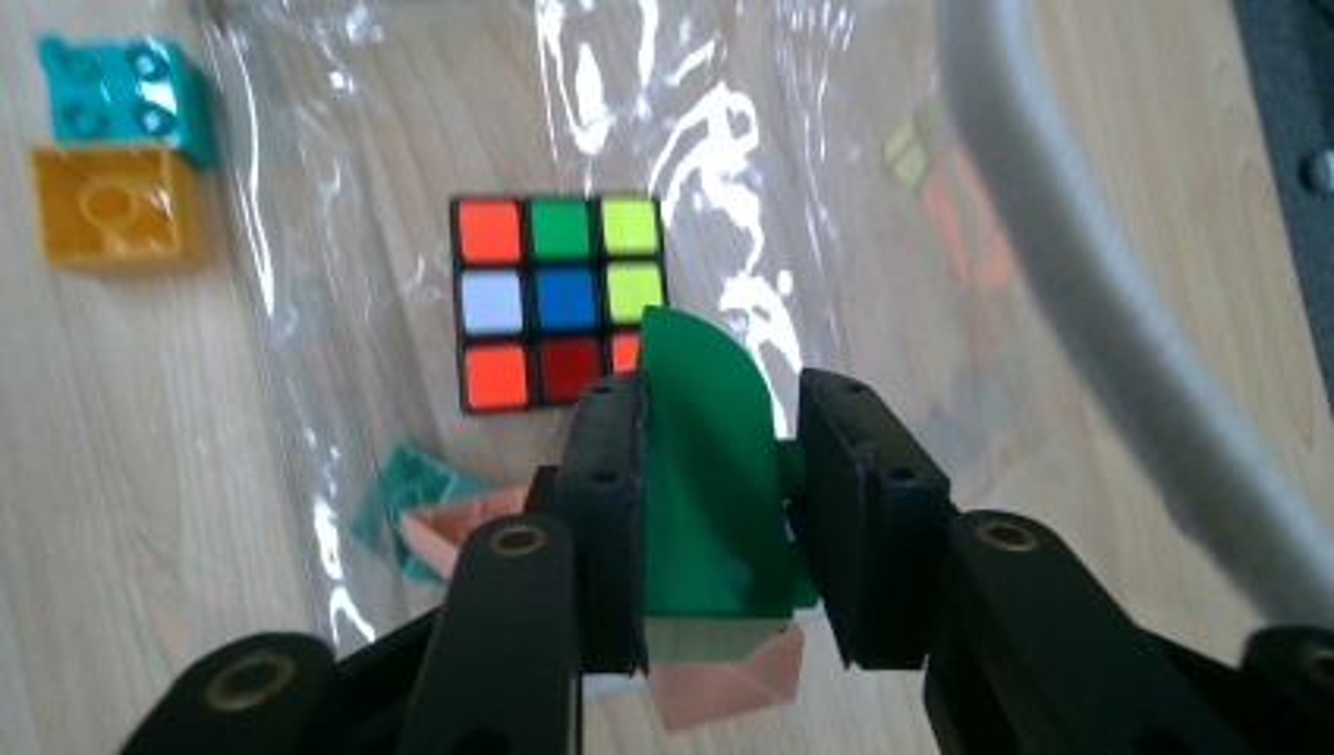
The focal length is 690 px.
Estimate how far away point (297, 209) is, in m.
0.214
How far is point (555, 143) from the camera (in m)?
0.237
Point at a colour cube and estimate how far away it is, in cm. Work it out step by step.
Pixel: (561, 297)
Edge pixels: (555, 197), (566, 405)
Span in pixels = sqrt((566 - 555)**2 + (405 - 197)**2) = 208 px
Physical span ~ 5.4 cm
Distance from the camera = focal length * physical span / span in pixels = 690 * 5.4 / 208 = 17.9 cm
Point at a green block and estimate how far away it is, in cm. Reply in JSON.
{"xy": [709, 473], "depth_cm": 9.4}
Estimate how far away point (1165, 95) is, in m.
0.310
